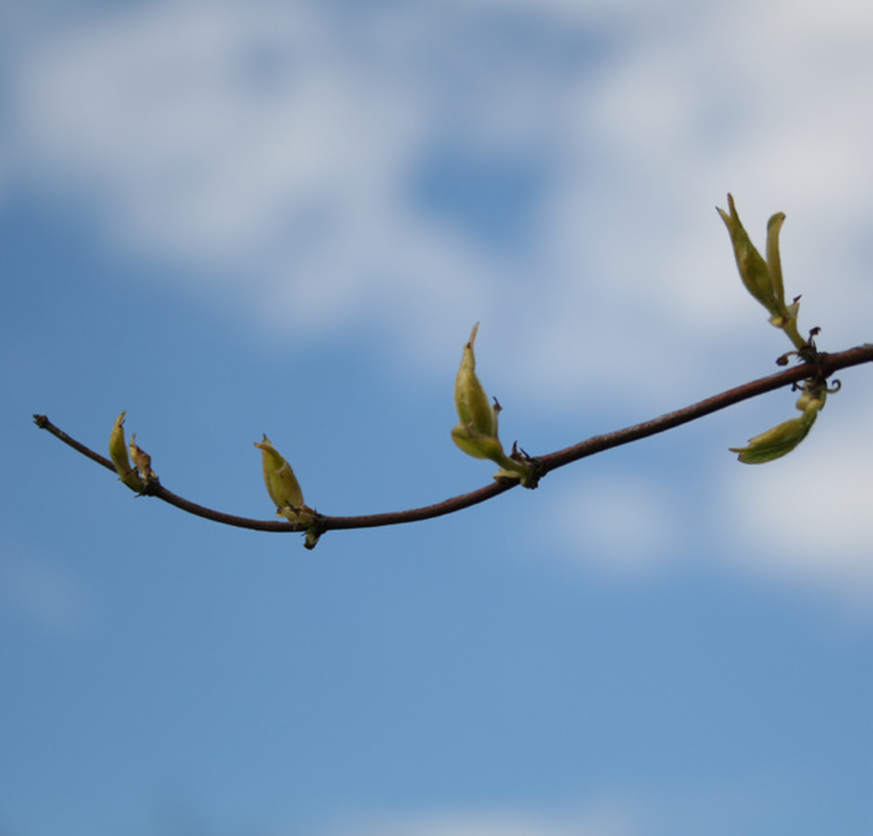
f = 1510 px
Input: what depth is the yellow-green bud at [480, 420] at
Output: Around 0.237 meters.
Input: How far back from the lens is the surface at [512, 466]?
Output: Around 0.236 meters.
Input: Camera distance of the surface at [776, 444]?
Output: Around 0.252 meters.
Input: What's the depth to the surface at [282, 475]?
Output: Around 0.265 meters.
